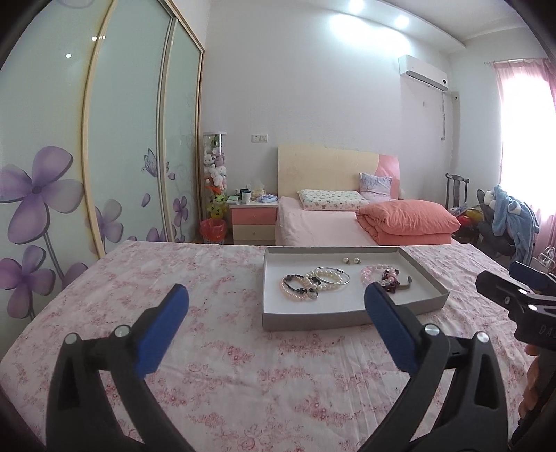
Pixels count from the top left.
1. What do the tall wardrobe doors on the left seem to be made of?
Glossy glass panels
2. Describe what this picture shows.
A bright bedroom with a bed, a flower-decorated wardrobe and an air conditioner is seen behind a tray of jewellery on a speckled surface, with dark gripper parts in the foreground.
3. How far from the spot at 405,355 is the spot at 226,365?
0.7 ft
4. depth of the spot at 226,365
0.7 ft
